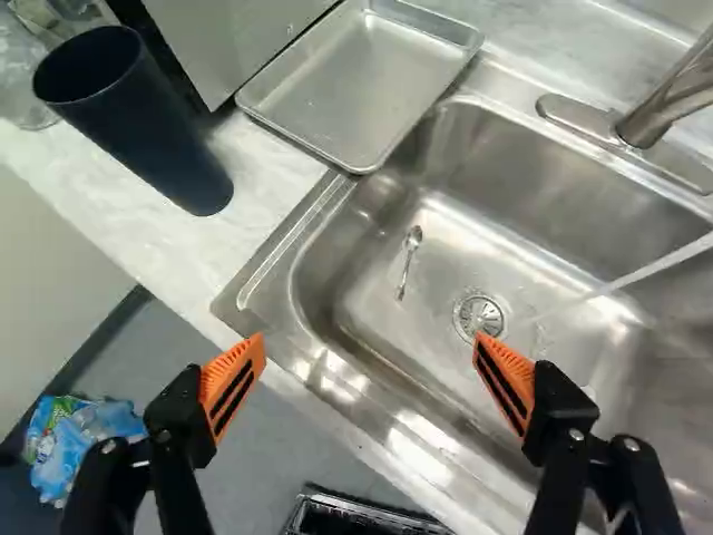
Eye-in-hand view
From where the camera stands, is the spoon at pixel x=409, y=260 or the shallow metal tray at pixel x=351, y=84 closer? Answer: the shallow metal tray
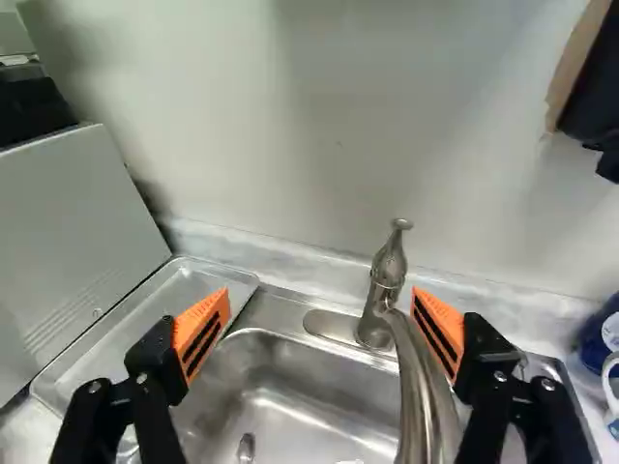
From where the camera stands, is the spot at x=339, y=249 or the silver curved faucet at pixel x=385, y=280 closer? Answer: the silver curved faucet at pixel x=385, y=280
